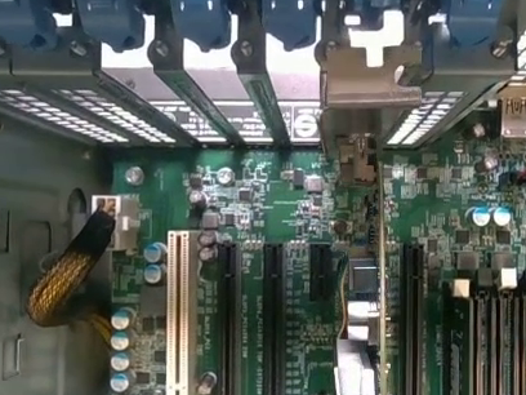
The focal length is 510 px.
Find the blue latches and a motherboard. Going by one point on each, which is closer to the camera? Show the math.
Blue latches: pixel (204, 3), depth ≈ 10.9 cm
Motherboard: pixel (281, 203), depth ≈ 23.2 cm
Comparison: 10.9 < 23.2
Answer: blue latches
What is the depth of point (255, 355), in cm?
23.0
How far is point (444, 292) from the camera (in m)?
0.23
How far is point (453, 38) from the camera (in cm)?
11.6
